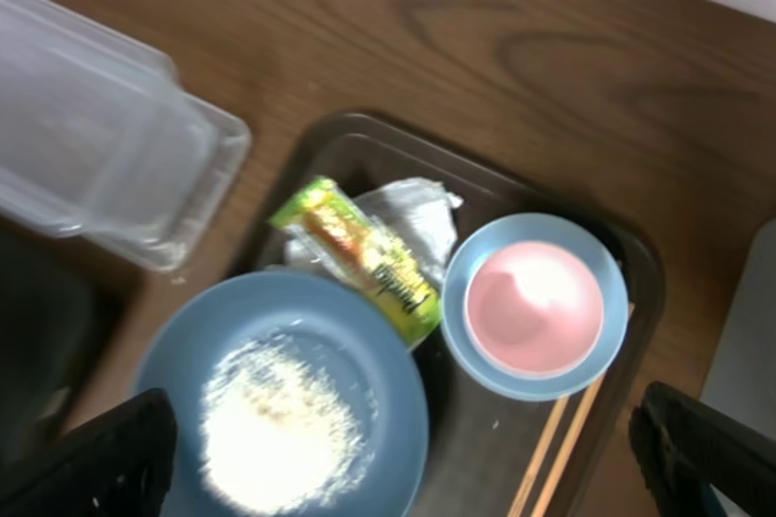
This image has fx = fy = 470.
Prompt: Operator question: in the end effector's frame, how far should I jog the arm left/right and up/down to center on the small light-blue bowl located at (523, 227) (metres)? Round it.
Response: 0.08 metres to the right, 0.04 metres down

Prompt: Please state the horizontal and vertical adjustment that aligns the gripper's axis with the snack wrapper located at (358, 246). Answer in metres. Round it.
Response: 0.03 metres to the left, 0.06 metres down

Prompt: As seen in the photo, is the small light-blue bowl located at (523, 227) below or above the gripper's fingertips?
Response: above

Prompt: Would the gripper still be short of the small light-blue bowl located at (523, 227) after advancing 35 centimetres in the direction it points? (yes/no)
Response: no

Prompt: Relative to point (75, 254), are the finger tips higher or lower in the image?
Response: lower

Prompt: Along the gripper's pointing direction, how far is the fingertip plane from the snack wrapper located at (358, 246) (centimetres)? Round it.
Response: 23 centimetres

